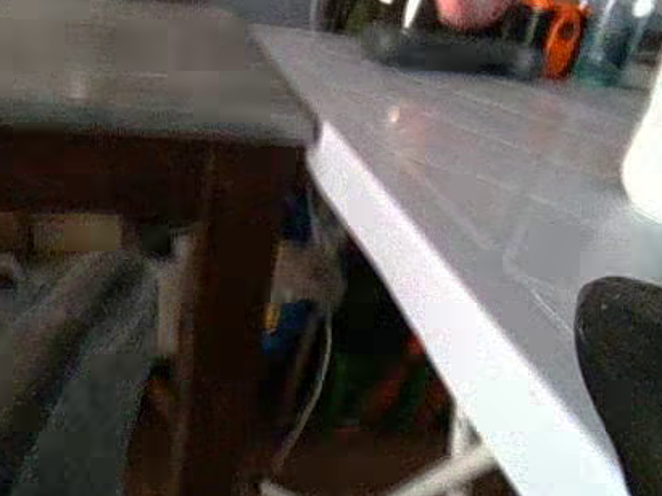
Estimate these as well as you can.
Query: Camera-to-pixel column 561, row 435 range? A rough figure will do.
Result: The depth is 219 millimetres.
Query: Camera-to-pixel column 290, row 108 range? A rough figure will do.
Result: The depth is 480 millimetres.
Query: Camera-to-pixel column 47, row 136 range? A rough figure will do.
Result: The depth is 420 millimetres.
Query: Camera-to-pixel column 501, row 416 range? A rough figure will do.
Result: The depth is 247 millimetres.
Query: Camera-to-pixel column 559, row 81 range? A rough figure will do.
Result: The depth is 763 millimetres.
